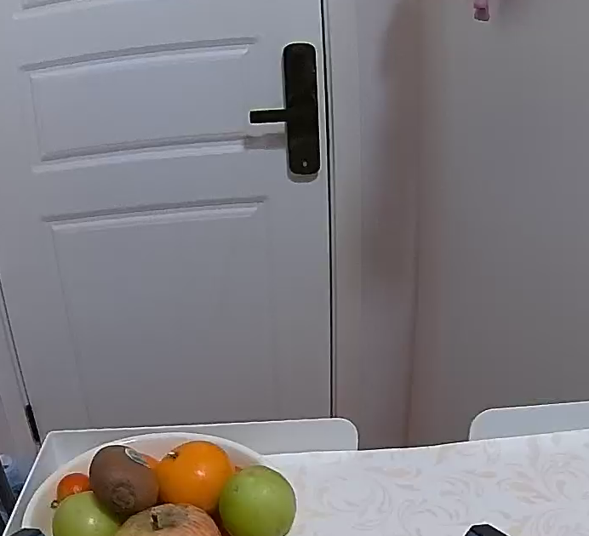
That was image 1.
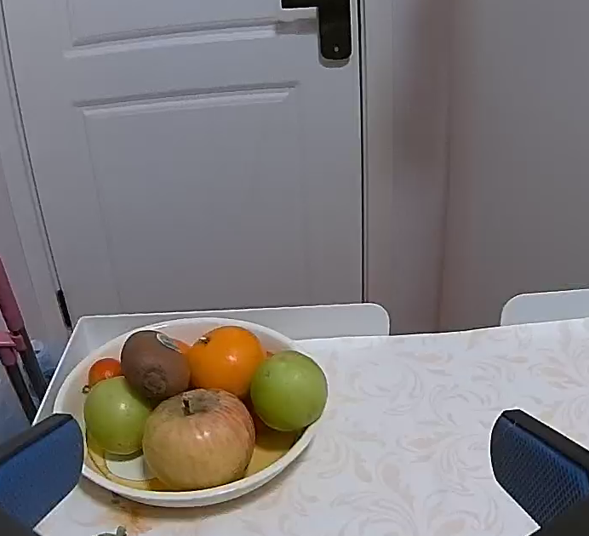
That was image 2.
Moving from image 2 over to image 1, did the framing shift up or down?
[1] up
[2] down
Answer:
1
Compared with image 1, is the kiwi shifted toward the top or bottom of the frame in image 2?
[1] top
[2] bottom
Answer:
1
